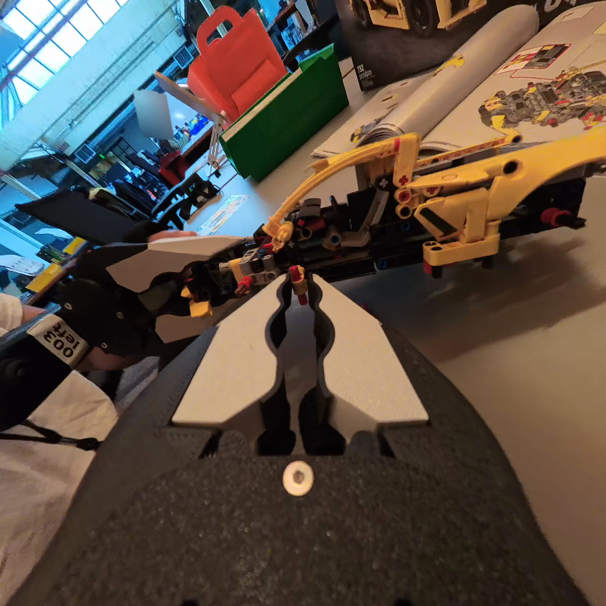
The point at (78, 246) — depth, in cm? I'd say 322.1 cm.
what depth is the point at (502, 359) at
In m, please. Depth: 0.133 m.
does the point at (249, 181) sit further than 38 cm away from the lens Yes.
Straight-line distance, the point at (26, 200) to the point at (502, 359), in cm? Somewhere around 683.6 cm.
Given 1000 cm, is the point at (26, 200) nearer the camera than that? Yes.
